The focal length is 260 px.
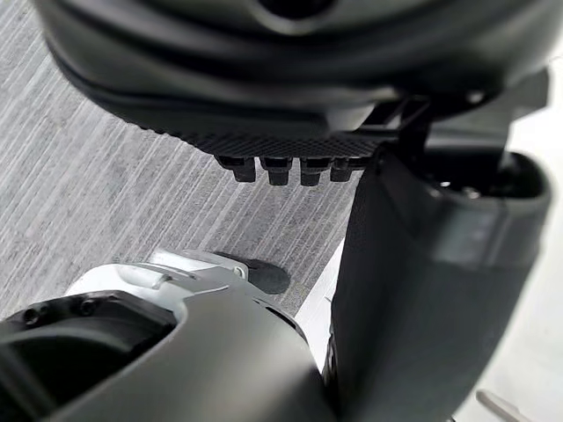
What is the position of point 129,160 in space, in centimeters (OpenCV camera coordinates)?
(-35.0, -13.9, 56.4)

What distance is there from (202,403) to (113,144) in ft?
2.123

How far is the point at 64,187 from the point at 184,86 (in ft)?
2.239

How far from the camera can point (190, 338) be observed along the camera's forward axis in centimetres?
9.3

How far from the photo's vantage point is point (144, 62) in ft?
0.147

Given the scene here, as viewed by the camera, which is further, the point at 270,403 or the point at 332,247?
the point at 332,247

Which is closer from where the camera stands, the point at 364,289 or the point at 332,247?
the point at 364,289

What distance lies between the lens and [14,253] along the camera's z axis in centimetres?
54.6

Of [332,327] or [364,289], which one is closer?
[364,289]

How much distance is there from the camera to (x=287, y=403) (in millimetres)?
76

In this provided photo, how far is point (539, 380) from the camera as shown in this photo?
163mm

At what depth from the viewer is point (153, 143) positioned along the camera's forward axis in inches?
22.39

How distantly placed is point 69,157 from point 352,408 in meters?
0.704

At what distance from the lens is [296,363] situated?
92 millimetres

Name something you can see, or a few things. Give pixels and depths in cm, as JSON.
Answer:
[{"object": "striped grey floor", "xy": [105, 193], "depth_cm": 56.1}]

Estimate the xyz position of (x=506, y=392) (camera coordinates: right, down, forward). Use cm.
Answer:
(14.5, 11.4, 17.6)

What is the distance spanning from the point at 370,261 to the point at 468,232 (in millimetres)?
22

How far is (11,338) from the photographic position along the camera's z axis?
67mm
